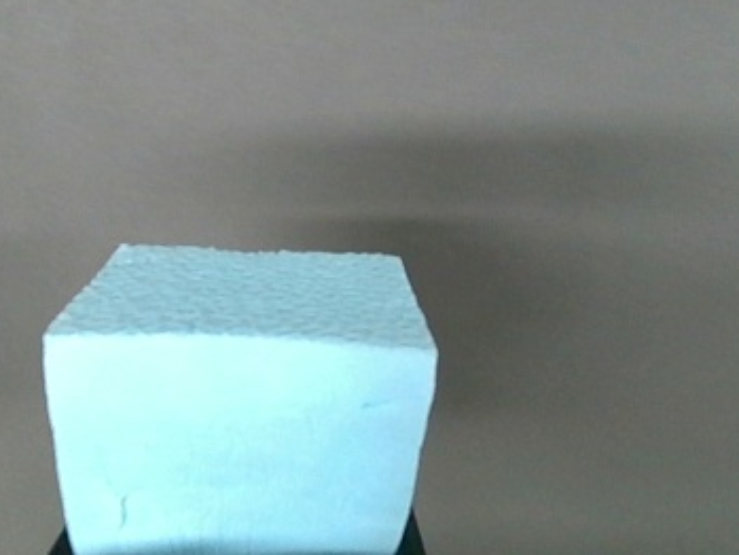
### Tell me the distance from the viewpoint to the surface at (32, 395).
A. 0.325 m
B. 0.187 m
A.

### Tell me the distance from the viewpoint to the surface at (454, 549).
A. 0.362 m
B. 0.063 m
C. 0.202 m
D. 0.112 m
A.

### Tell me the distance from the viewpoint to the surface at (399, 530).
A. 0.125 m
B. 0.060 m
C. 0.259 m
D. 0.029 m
A.

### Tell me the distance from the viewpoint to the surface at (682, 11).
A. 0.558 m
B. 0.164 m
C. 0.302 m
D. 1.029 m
C.

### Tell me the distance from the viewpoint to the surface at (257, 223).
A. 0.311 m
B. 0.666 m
A.

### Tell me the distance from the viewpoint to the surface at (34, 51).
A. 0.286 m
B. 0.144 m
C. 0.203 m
A.

